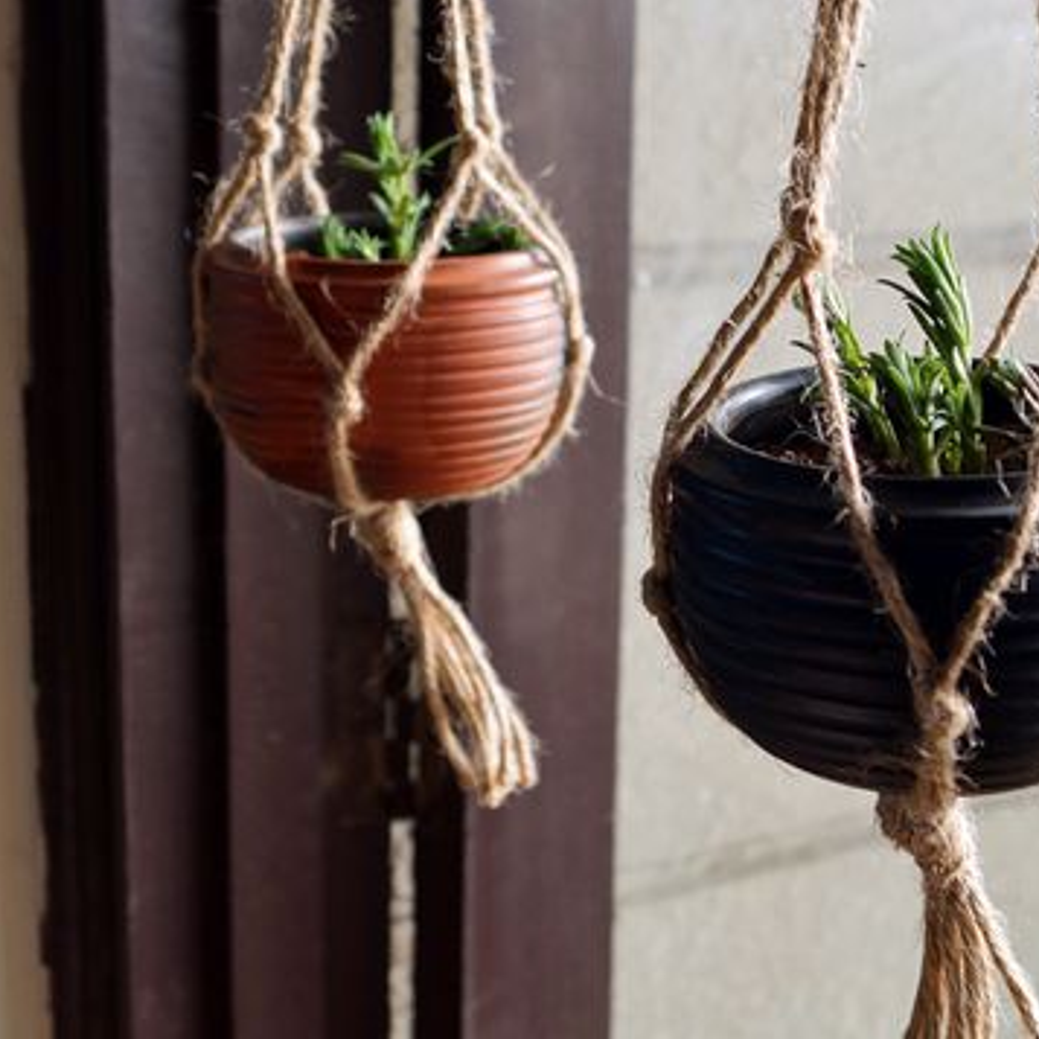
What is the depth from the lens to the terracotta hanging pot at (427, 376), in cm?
62.2
